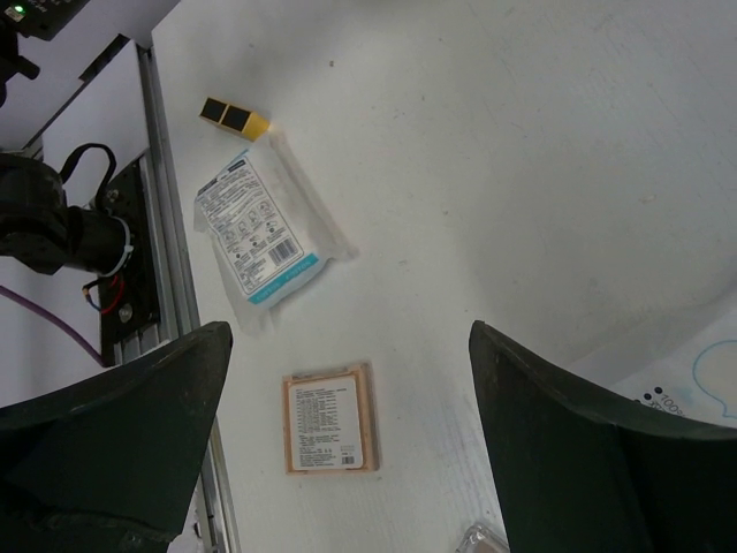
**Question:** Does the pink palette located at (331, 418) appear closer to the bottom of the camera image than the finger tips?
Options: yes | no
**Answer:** yes

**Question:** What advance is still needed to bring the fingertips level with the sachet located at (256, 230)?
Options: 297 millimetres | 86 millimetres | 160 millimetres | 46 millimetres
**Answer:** 160 millimetres

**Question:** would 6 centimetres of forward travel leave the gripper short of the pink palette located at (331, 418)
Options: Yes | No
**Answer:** No

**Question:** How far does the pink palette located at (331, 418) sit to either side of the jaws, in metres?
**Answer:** Left 0.020 metres.

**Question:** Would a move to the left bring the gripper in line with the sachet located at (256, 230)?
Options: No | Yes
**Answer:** Yes

